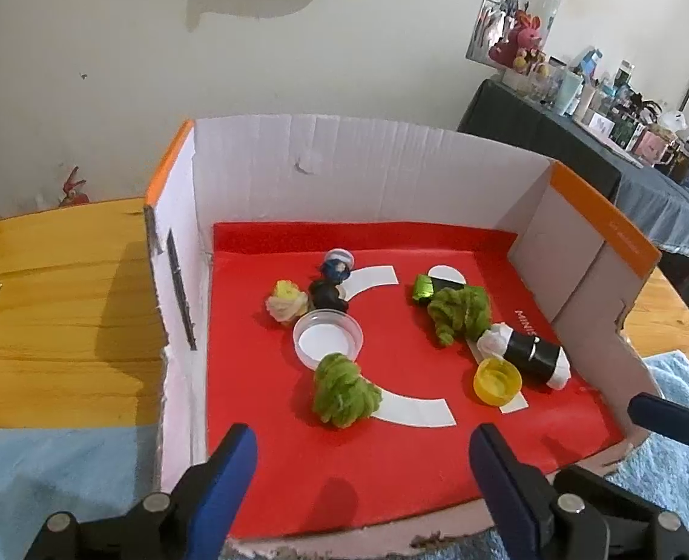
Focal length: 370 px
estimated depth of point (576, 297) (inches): 9.8
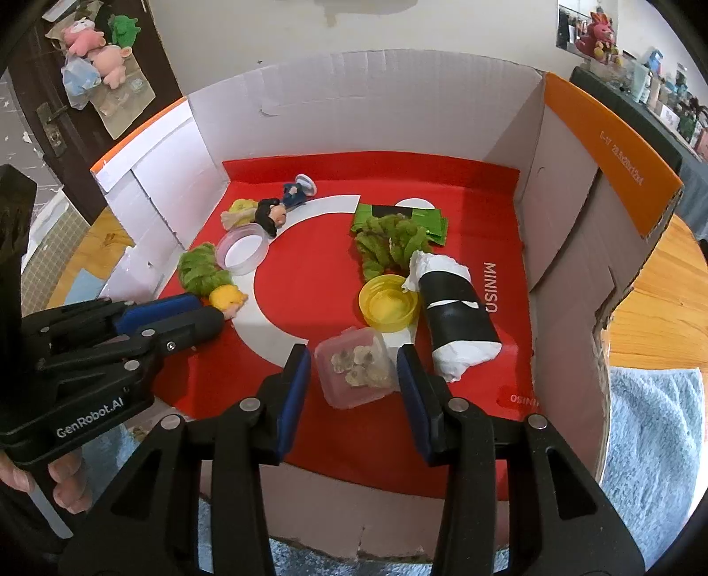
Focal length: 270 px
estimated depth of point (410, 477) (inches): 3.6
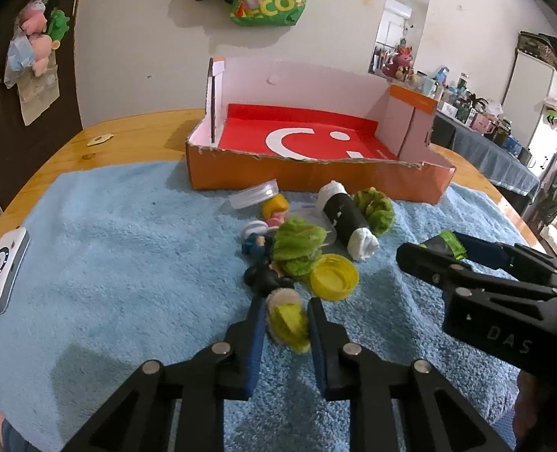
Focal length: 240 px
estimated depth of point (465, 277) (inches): 3.2
